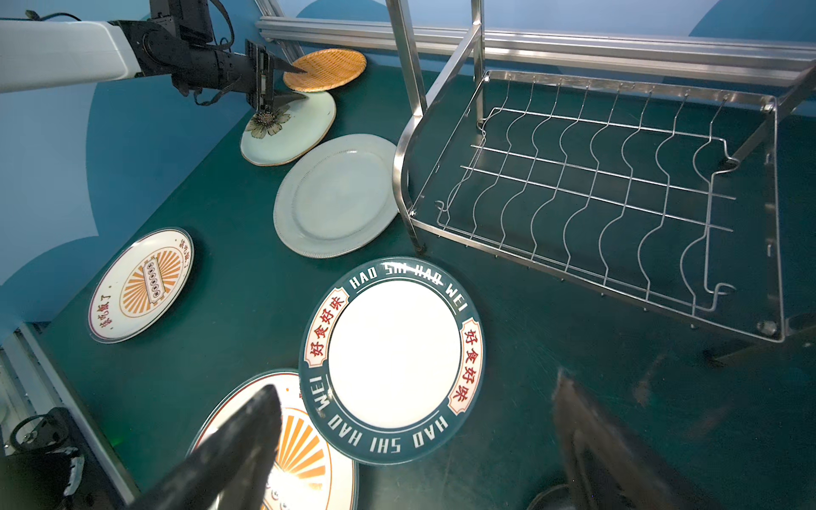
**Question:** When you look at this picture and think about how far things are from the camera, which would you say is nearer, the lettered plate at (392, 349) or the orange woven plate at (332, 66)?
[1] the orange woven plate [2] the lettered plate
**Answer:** [2] the lettered plate

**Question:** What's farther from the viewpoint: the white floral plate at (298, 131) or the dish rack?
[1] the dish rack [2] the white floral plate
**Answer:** [2] the white floral plate

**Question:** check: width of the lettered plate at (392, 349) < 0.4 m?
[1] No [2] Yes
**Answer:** [2] Yes

